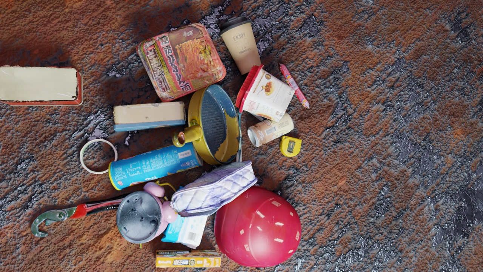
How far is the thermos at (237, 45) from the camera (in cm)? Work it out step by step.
Edges: (231, 18), (257, 65)
Physical size parallel to the image plane ≈ 14.6 cm
Apparent size = √((257 − 231)² + (65 − 18)²) = 54 px
Focal length ≈ 350 px
Distance from the camera = focal length × physical size ÷ apparent size = 350 × 14.6 ÷ 54 = 94.6 cm
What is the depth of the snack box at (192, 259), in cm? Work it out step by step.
Edges: (155, 258), (221, 258)
Physical size parallel to the image plane ≈ 16.0 cm
Apparent size = 221 − 155 = 66 px
Distance from the camera = focal length × physical size ÷ apparent size = 350 × 16.0 ÷ 66 = 84.8 cm
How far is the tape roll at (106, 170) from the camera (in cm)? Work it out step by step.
Edges: (79, 156), (117, 156)
Physical size parallel to the image plane ≈ 9.4 cm
Apparent size = 117 − 79 = 38 px
Distance from the camera = focal length × physical size ÷ apparent size = 350 × 9.4 ÷ 38 = 86.6 cm
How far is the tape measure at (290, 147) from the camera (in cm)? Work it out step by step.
Edges: (279, 146), (301, 146)
Physical size parallel to the image plane ≈ 6.0 cm
Apparent size = 301 − 279 = 22 px
Distance from the camera = focal length × physical size ÷ apparent size = 350 × 6.0 ÷ 22 = 95.5 cm
